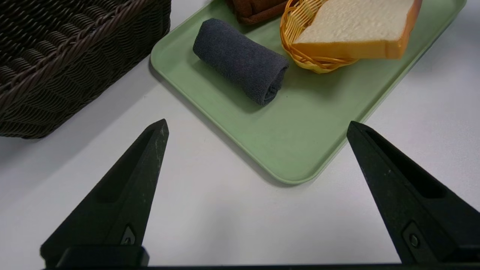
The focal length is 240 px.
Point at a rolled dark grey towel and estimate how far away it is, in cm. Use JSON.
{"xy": [240, 60], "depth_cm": 26.6}
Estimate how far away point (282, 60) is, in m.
0.260
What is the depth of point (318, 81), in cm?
30.3
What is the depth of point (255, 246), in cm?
24.2
